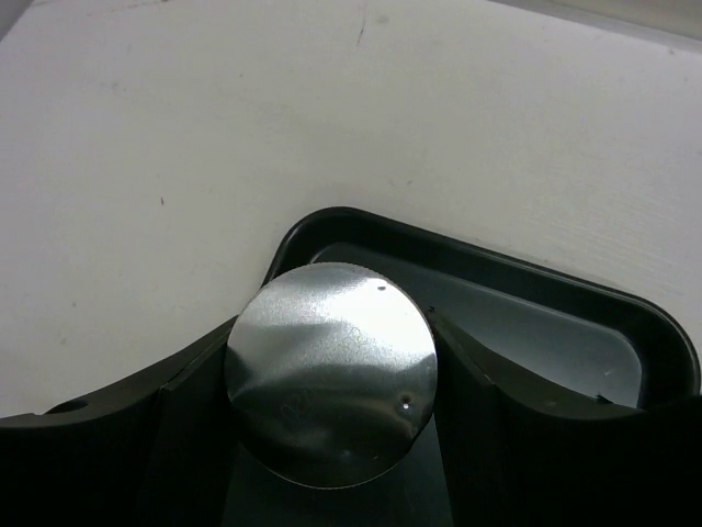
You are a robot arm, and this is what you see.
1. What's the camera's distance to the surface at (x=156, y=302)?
282mm
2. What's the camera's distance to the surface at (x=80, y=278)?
292mm
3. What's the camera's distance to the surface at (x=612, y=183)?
284mm
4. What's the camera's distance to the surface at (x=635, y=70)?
310mm
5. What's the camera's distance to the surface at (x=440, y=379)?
120mm
